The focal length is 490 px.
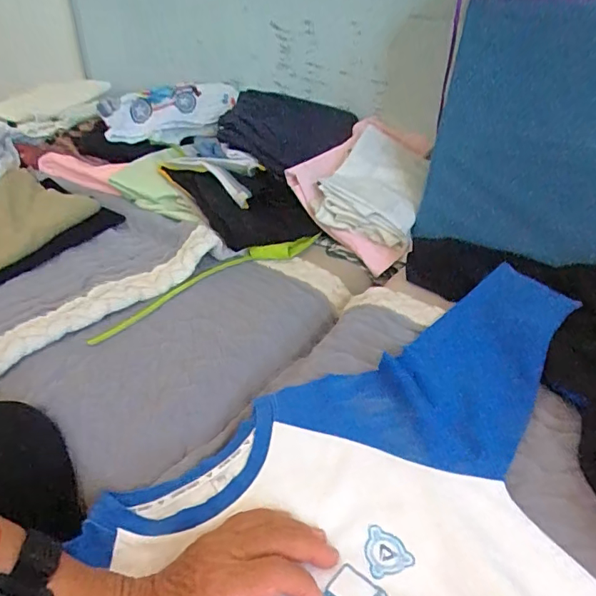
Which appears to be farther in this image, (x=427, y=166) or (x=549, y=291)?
(x=427, y=166)

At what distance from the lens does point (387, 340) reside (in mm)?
505

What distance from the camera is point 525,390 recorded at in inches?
17.65

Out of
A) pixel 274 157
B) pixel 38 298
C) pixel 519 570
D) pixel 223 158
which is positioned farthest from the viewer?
pixel 274 157

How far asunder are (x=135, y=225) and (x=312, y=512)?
1.699 feet

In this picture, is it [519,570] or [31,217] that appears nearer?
[519,570]

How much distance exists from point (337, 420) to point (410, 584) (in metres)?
0.143

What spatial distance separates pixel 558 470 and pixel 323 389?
202mm

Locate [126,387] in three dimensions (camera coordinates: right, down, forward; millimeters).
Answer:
(-167, 87, 474)

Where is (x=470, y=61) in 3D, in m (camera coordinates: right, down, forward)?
(0.212, -0.291, 0.601)

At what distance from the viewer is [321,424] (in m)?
0.430

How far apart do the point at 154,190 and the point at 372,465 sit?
1.824 feet

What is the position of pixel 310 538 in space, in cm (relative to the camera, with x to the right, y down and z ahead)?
(0.8, 16.4, 33.2)

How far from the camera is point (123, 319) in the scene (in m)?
0.552

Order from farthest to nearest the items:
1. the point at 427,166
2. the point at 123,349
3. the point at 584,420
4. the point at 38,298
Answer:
1. the point at 427,166
2. the point at 38,298
3. the point at 123,349
4. the point at 584,420

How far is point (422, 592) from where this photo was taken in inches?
12.39

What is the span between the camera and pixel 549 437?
416 mm

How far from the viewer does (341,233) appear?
679 mm

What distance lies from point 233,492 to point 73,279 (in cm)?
38.0

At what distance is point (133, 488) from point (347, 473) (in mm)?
177

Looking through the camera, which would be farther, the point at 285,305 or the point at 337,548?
the point at 285,305

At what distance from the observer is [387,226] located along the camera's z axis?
668 mm

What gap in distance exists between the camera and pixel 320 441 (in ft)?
1.330
